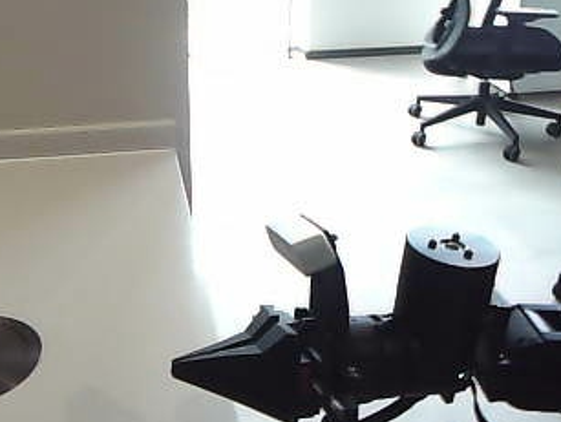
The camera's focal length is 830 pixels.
sensor-to-point at (527, 209) distance (m) = 2.9
the point at (331, 15)/the point at (505, 249) closer to camera = point at (505, 249)
the point at (130, 200) vs the point at (214, 329) farther = point at (130, 200)
the point at (130, 200)–the point at (152, 289) distance (m) = 0.3
